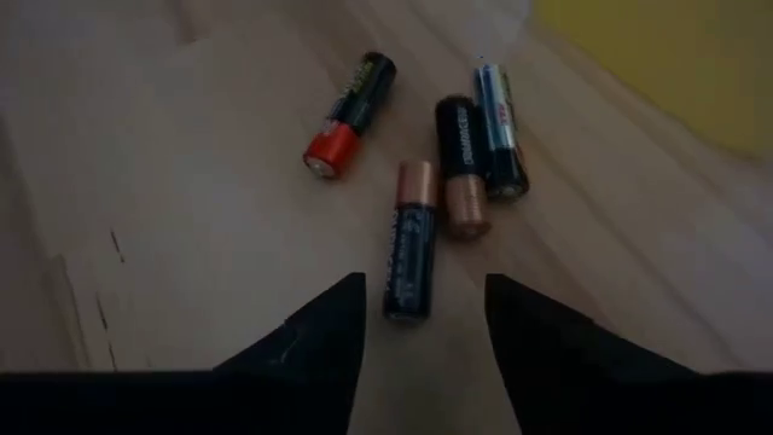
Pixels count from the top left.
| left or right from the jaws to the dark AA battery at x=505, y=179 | Right. |
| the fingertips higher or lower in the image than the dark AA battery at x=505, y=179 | Lower. |
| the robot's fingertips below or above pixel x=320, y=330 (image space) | Above. |
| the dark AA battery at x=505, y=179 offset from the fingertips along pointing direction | 24 mm. |
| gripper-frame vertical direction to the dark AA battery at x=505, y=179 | Up. |
